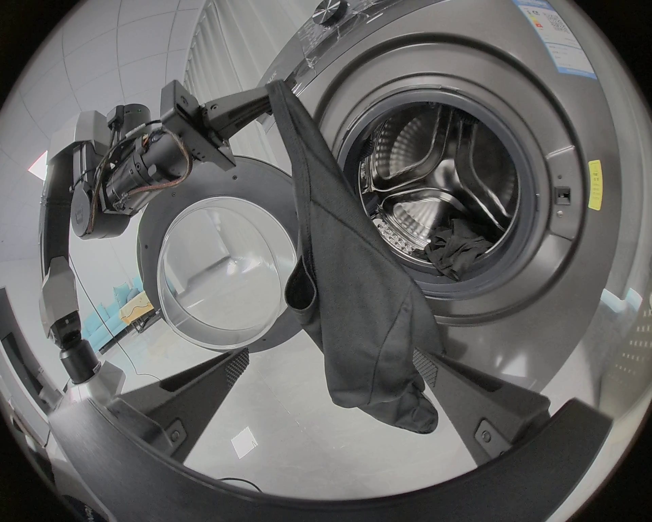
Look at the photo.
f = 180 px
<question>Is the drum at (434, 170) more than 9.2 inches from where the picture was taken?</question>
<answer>yes</answer>
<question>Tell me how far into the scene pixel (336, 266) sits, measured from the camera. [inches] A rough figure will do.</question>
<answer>6 inches</answer>
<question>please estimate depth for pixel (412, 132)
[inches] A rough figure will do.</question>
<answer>15 inches</answer>
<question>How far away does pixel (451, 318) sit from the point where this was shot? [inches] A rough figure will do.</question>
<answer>11 inches</answer>
